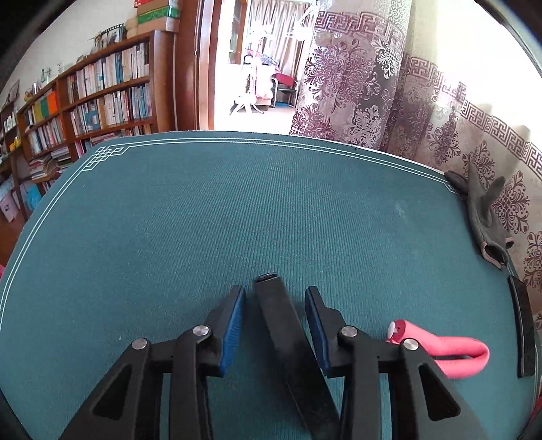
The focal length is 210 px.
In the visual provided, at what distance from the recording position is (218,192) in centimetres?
19.3

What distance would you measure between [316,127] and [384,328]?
36.9cm

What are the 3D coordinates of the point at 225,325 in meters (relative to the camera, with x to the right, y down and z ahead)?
(-0.021, 0.038, 0.084)

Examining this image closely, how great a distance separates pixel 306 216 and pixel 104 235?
0.189 m

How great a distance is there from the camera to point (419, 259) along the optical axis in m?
0.167

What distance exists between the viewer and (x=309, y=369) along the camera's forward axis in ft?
0.280

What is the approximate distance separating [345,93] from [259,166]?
0.713 ft

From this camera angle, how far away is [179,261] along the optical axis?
0.462 ft

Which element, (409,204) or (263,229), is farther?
(409,204)

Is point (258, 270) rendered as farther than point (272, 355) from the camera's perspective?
Yes

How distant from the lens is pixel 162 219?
16.4cm

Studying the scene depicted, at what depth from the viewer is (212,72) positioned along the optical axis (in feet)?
5.068

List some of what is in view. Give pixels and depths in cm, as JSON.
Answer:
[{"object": "black comb", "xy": [281, 335], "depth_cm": 10.3}, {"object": "counter", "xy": [203, 220], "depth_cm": 16.8}]

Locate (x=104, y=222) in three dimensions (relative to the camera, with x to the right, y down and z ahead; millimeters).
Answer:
(-166, -15, 154)

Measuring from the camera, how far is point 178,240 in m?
0.152

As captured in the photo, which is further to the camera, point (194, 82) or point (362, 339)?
point (194, 82)

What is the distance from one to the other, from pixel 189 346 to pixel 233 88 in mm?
3701

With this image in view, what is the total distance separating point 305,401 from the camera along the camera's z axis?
7.1cm
